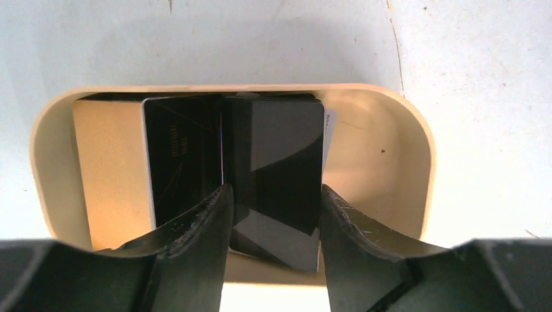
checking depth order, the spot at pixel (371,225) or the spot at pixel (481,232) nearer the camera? The spot at pixel (371,225).
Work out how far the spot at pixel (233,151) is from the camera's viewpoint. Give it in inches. 5.5 inches.
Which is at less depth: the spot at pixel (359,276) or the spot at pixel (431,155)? The spot at pixel (359,276).
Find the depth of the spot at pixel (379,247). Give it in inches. 2.6 inches.
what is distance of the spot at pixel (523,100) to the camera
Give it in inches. 6.0 inches.
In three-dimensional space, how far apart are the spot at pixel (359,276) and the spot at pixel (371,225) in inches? 0.8 inches.
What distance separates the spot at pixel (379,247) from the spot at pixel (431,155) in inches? 2.8 inches.
